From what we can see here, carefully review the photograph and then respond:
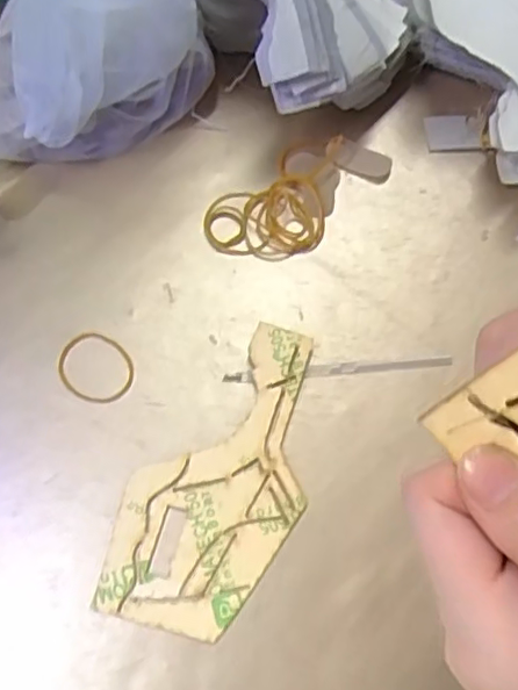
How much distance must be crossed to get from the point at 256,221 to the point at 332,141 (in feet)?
0.25

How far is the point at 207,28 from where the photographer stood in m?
0.46

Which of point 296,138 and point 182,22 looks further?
point 296,138

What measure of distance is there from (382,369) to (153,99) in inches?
8.79

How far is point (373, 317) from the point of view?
39.6cm

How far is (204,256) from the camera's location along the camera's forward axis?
0.41 meters

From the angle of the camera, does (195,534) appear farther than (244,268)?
No

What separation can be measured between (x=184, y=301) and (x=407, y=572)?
7.55 inches

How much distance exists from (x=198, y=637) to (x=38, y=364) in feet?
0.56

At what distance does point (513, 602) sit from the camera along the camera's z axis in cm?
15.4

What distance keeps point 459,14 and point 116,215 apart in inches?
9.45

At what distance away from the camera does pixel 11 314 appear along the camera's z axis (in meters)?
0.40

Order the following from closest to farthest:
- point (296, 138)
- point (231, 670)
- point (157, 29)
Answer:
point (231, 670)
point (157, 29)
point (296, 138)

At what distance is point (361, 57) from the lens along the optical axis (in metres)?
0.41

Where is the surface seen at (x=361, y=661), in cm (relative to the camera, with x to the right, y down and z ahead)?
(4.8, 14.9, 31.7)

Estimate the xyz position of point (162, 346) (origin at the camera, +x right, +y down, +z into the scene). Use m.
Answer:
(-0.055, 0.001, 0.389)

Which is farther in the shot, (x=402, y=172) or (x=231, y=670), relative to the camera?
(x=402, y=172)

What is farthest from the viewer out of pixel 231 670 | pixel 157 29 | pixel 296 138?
pixel 296 138

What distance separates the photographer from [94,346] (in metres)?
0.39

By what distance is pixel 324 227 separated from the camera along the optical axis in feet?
1.38

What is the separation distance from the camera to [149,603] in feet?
1.08

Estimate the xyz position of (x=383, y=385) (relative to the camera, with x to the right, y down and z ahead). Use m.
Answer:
(0.069, 0.022, 0.377)

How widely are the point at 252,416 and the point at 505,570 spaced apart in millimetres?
218
